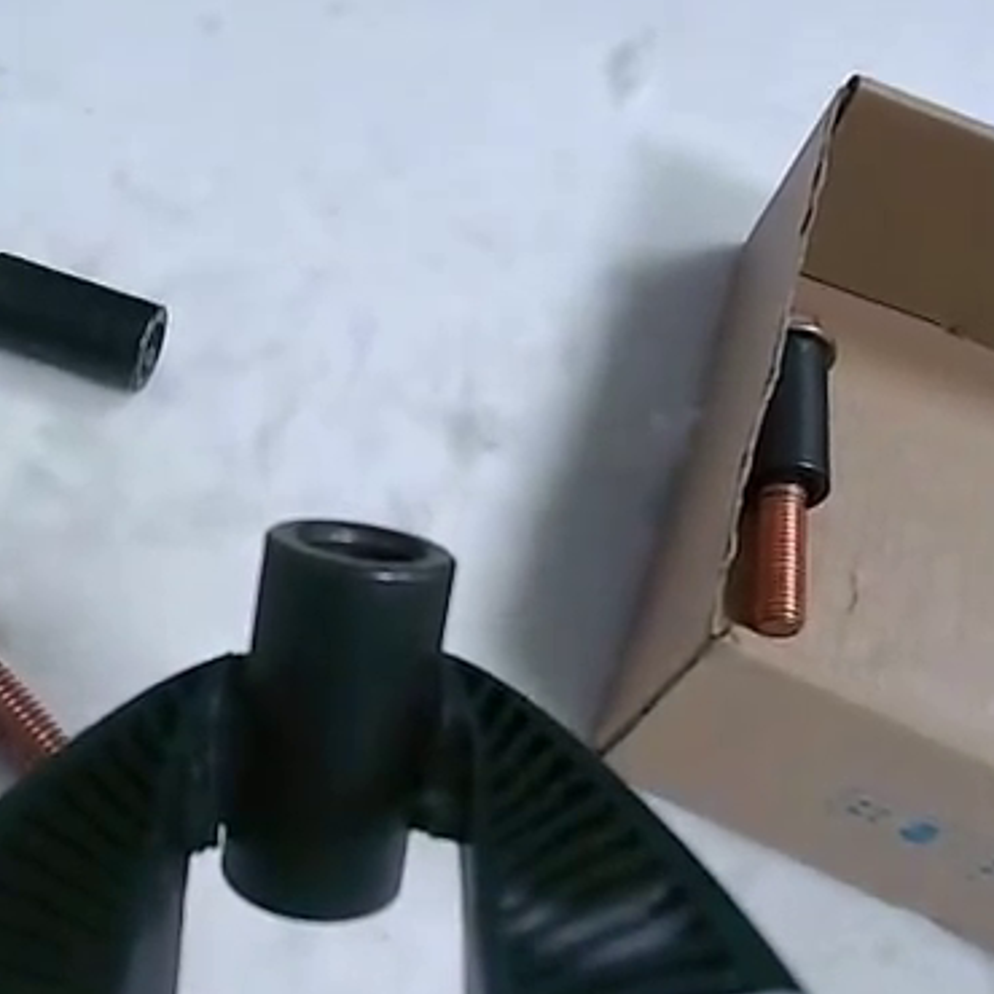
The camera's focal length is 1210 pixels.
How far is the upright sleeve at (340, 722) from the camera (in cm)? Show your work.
Physical size: about 2.3 cm
Edge pixels: (223, 706), (452, 738)
Size in pixels = sqrt((452 - 223)^2 + (738 - 706)^2) = 231 px
Distance from the camera = focal length * physical size / size in pixels = 1210 * 2.3 / 231 = 12.0 cm
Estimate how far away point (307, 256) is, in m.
0.263
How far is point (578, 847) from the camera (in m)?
0.100
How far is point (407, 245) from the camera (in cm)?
26.9
